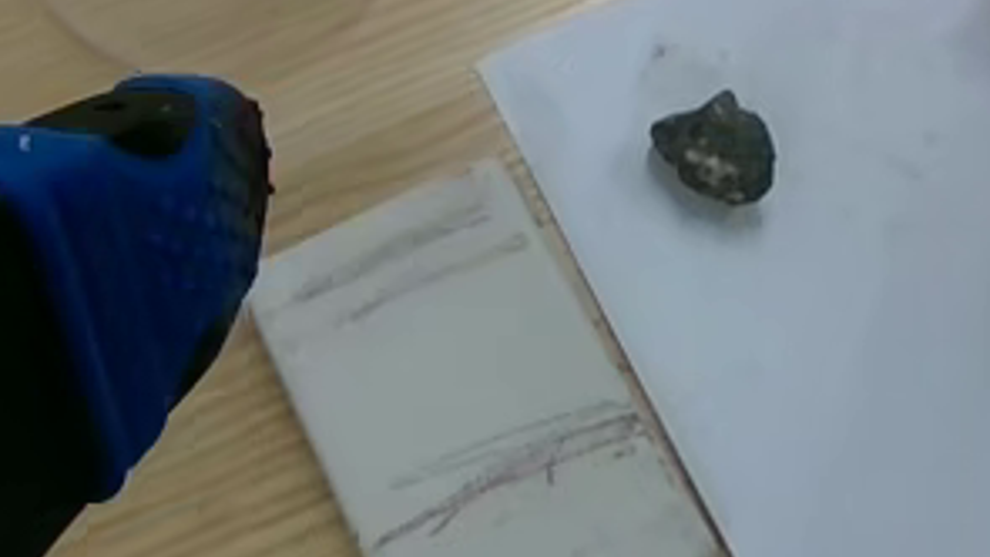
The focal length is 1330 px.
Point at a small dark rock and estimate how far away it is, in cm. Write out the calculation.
Pixel: (719, 145)
Endpoints: (686, 115), (764, 194)
Apparent size = √((764 - 686)² + (194 - 115)²) = 111 px
Actual size ≈ 2.5 cm
Distance = focal length · actual size / apparent size = 1330 · 2.5 / 111 = 30.0 cm
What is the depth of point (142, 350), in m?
0.097
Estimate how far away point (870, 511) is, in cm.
27.8
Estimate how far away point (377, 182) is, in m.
0.304
